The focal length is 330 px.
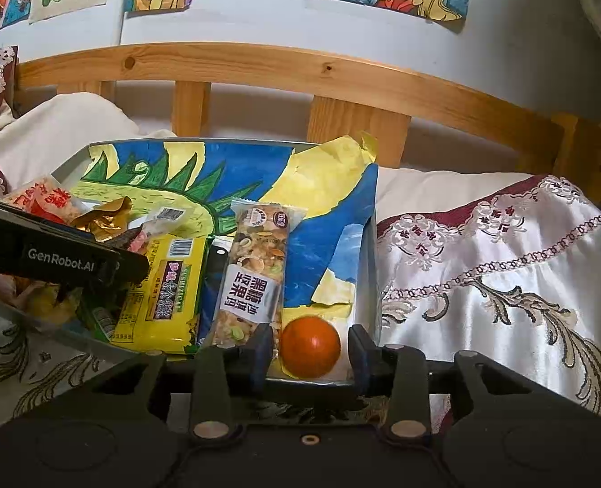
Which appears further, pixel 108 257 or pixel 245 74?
pixel 245 74

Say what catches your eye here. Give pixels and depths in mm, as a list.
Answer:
- orange ball (310, 346): 131 mm
- nut bar (258, 274): 194 mm
- embroidered satin cloth (508, 283): 189 mm

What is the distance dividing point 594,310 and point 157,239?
0.984ft

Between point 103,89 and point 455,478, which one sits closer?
point 455,478

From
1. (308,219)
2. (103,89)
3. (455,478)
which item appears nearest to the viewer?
(455,478)

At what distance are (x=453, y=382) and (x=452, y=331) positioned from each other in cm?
10.5

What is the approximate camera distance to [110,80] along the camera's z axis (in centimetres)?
39.8

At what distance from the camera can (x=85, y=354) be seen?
184 millimetres

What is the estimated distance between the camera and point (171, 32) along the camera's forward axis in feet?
1.366

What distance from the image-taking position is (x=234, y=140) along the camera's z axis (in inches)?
13.43

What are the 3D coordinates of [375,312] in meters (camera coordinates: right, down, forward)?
(0.040, 0.037, 0.176)

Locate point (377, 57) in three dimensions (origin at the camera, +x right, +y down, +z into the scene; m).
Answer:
(0.101, -0.249, 0.389)

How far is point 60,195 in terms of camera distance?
0.886 ft

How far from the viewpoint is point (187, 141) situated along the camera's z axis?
35.0 cm

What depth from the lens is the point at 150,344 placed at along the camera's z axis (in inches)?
6.59

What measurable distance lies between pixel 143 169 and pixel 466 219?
0.337 m

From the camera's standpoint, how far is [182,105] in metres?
0.401

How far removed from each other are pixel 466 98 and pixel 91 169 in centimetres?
46.3
